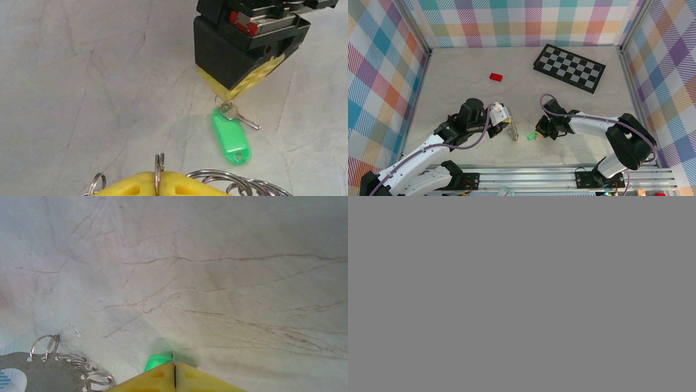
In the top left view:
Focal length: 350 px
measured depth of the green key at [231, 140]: 27.5 cm
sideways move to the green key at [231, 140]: right 6.0 cm
